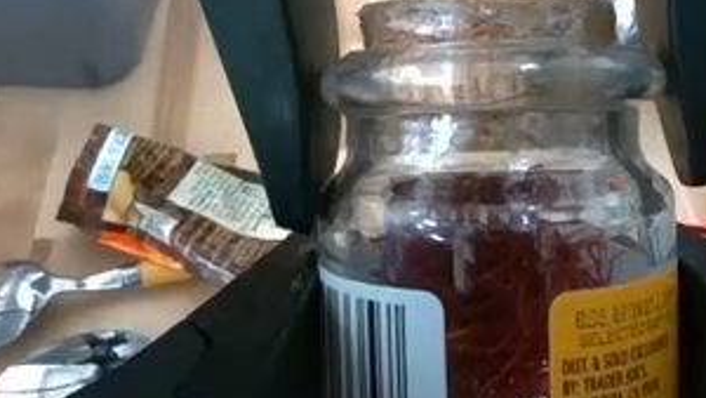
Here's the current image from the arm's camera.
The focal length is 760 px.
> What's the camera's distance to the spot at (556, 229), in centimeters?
Approx. 7.1 centimeters.
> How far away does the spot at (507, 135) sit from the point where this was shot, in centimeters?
Approx. 7.4 centimeters.
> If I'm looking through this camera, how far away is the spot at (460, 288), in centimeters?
Approx. 7.3 centimeters.
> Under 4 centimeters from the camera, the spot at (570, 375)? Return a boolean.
False
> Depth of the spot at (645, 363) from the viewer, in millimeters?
Approx. 76 millimeters.
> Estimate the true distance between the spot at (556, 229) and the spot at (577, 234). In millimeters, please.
Approx. 2 millimeters.
